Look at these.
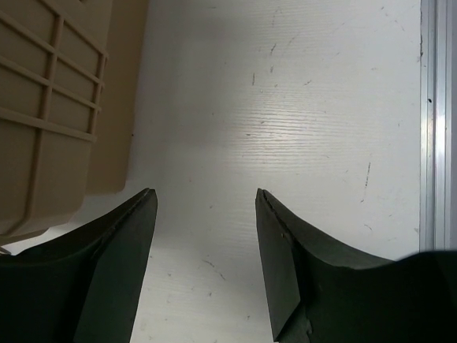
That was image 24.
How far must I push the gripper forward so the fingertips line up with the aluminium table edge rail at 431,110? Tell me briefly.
Roughly 18.2 centimetres ahead of the tips.
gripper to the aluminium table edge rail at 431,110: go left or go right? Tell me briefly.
Right for the aluminium table edge rail at 431,110.
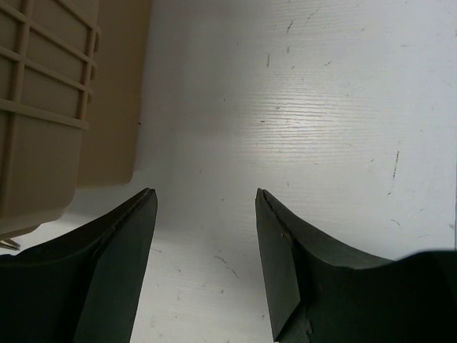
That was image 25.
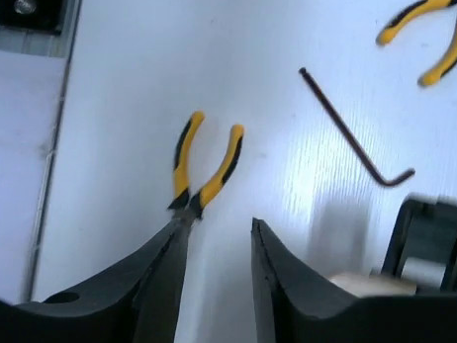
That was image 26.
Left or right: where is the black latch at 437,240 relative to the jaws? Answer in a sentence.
It's right for the black latch at 437,240.
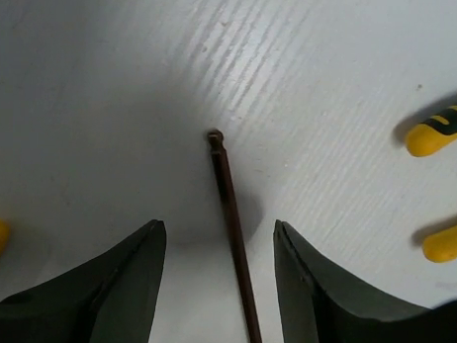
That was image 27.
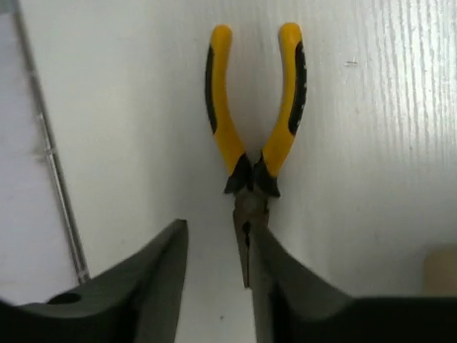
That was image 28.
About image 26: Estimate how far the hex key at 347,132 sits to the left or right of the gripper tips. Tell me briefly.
Best guess: 11.3 centimetres right.
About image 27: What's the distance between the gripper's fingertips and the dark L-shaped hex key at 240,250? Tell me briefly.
Around 1.9 centimetres, I'd say.
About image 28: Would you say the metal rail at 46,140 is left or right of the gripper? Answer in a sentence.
I'd say left.
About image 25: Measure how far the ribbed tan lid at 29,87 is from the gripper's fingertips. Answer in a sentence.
The ribbed tan lid at 29,87 is 9.2 centimetres away.
